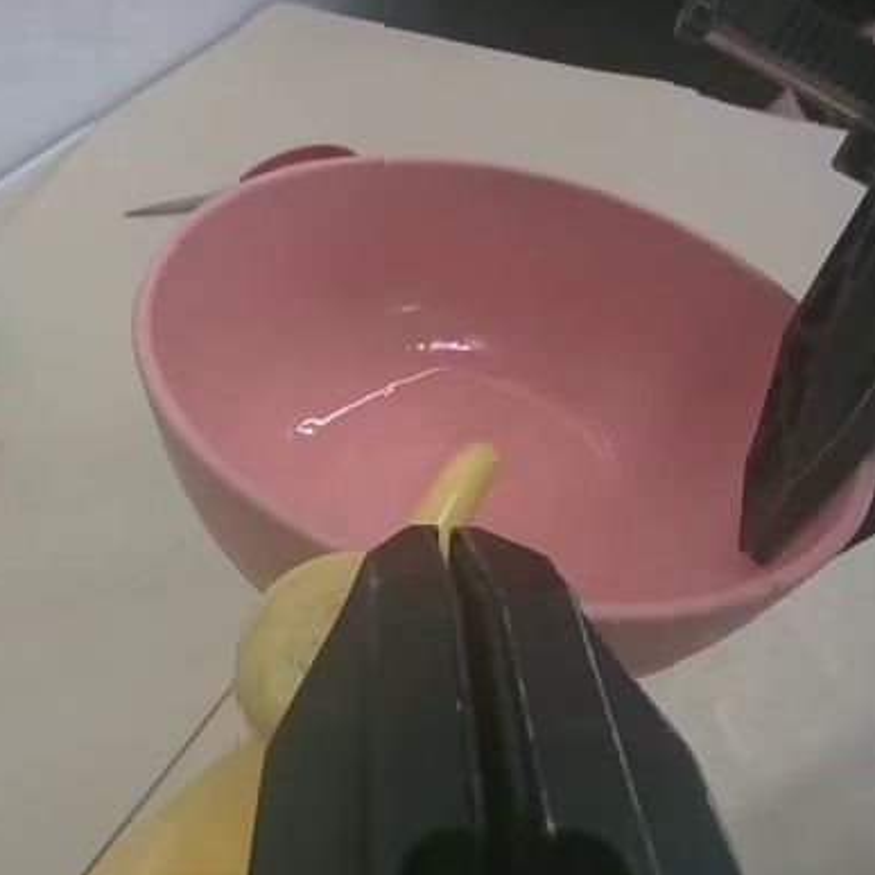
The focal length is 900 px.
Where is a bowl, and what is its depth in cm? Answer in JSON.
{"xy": [356, 317], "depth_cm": 21.6}
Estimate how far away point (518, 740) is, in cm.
6.3
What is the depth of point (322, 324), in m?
0.211
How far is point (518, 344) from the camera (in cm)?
22.5
